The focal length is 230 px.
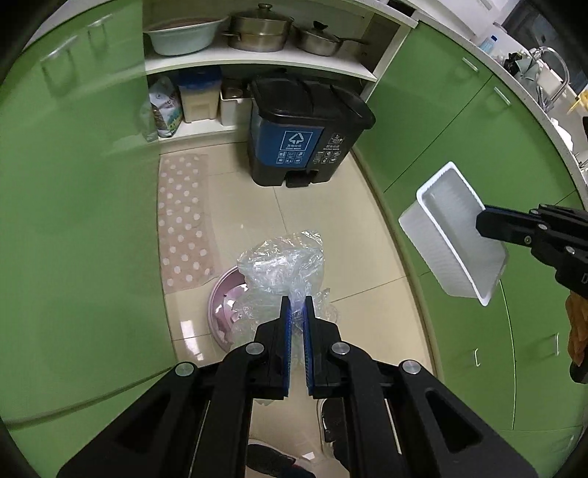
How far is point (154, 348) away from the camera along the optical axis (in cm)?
39.3

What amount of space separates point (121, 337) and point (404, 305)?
0.937 meters

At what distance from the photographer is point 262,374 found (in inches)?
2.77

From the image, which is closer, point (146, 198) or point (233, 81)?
point (146, 198)

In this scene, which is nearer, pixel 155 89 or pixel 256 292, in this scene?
pixel 256 292

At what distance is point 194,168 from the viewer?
83.0 centimetres

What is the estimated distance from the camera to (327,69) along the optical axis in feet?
2.176

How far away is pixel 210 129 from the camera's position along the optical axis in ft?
2.673

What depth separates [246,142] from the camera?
949 mm

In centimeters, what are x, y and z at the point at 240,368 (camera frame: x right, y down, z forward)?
(-1.9, 4.1, 6.7)

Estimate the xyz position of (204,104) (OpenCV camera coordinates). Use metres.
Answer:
(-0.373, -0.588, 0.732)

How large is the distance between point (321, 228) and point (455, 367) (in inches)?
31.45

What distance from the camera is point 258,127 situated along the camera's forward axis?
655 mm

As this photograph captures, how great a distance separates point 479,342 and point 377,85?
1.099 m

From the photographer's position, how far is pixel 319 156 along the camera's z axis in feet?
2.526

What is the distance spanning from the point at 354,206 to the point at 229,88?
746 millimetres

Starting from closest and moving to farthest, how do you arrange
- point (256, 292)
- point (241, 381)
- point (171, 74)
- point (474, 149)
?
1. point (241, 381)
2. point (256, 292)
3. point (474, 149)
4. point (171, 74)
